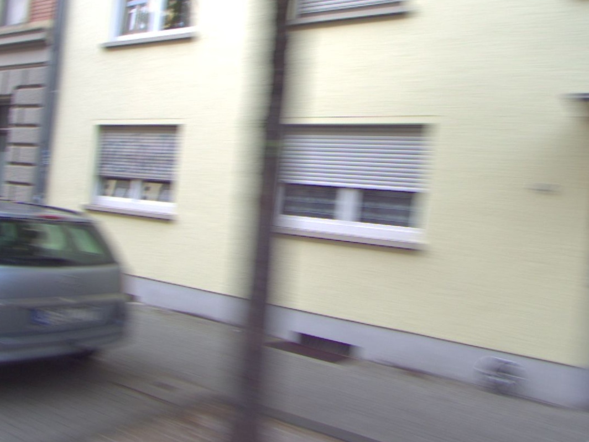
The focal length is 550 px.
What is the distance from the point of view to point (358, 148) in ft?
23.6

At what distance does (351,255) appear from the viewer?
277 inches

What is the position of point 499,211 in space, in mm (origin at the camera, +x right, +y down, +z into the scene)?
(2300, -110, 5984)

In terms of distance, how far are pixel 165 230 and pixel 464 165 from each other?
16.3 feet

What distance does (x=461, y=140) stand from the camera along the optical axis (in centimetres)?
630

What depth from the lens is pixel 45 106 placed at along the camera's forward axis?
11.1m

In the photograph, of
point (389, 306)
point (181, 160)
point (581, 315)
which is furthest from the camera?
point (181, 160)

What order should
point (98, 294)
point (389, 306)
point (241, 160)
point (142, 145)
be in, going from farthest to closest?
1. point (142, 145)
2. point (241, 160)
3. point (389, 306)
4. point (98, 294)

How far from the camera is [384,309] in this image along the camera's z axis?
6669mm

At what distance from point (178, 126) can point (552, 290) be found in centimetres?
623

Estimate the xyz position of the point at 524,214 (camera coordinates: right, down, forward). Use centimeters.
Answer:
(252, -6, 583)

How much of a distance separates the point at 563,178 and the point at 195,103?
5.65 meters

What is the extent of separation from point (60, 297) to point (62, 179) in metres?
6.81

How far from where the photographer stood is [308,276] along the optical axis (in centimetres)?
737

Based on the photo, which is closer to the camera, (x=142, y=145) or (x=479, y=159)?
(x=479, y=159)

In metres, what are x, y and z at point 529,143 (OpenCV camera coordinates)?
(2.58, -0.83, 5.87)

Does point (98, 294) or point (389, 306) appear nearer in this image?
point (98, 294)

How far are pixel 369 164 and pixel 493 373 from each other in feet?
9.58

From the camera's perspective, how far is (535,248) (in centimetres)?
573

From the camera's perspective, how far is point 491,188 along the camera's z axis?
6.06 meters

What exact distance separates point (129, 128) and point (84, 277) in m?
5.63

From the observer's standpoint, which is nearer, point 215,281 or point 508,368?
point 508,368

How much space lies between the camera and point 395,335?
6.54 metres
